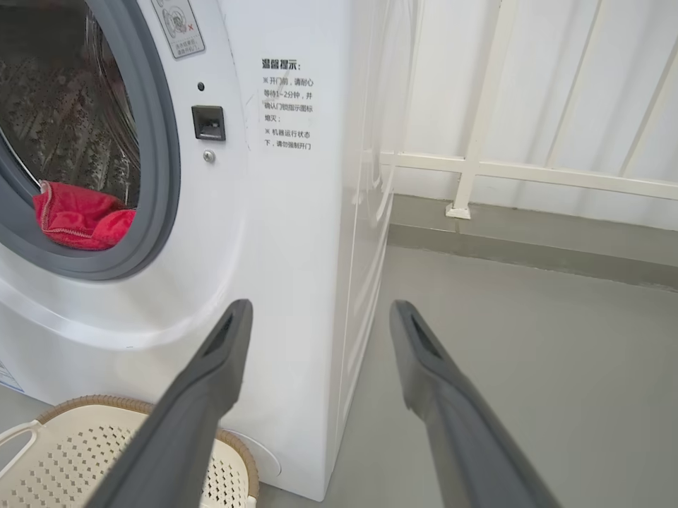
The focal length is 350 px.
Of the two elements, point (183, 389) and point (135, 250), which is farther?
point (135, 250)

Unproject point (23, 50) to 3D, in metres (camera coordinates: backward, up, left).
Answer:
(-0.463, 0.294, 0.450)

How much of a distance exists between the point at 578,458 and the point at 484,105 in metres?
0.86

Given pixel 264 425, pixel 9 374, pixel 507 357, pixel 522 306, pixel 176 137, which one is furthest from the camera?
pixel 522 306

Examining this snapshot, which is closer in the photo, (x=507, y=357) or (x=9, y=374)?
(x=9, y=374)

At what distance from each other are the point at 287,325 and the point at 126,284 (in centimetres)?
18.4

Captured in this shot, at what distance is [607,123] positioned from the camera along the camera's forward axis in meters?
1.01

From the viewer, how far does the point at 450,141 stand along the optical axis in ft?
3.73

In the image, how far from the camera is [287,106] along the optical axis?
198 mm

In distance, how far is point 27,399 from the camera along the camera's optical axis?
532mm

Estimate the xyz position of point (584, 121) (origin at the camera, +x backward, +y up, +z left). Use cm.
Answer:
(-102.6, 36.5, -67.7)

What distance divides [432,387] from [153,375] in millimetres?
384

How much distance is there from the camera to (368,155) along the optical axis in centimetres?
28.2

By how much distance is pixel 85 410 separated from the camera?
388 millimetres

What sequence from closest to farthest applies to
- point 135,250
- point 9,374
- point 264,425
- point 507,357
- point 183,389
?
point 183,389 → point 135,250 → point 264,425 → point 9,374 → point 507,357

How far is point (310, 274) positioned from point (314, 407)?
0.15m

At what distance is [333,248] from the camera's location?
0.770ft

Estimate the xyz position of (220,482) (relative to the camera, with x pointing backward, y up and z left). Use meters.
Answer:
(-0.399, -0.287, 0.148)

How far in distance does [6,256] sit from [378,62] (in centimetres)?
44.7

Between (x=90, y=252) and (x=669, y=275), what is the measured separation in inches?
50.54

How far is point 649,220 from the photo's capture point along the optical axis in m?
1.14

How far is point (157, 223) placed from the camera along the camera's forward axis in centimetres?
28.1
